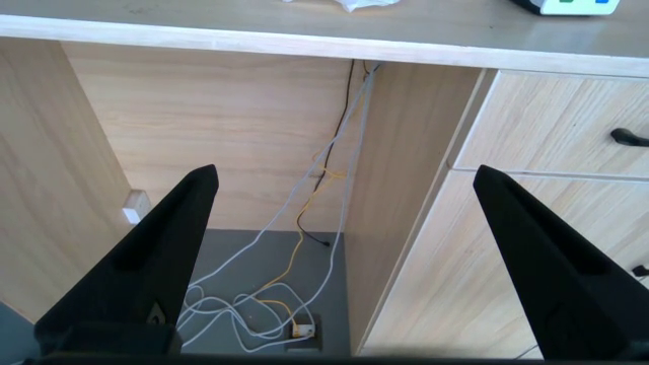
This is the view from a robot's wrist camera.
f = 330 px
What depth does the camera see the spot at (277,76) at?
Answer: 32.9 inches
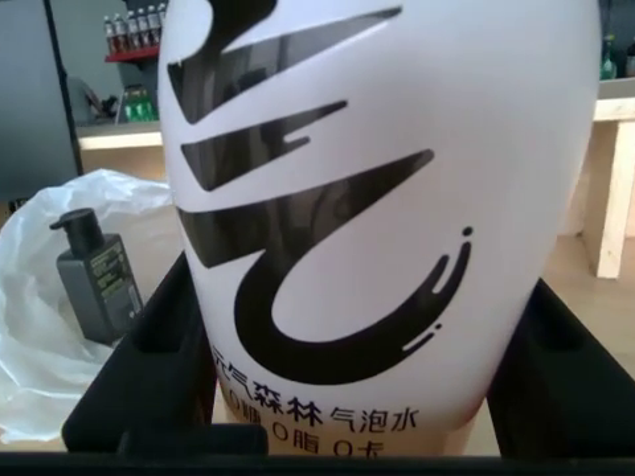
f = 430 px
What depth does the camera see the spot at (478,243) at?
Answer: 2.4 inches
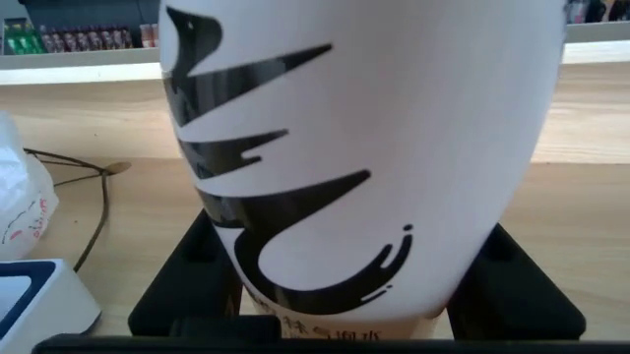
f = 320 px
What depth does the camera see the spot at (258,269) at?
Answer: 2.8 inches
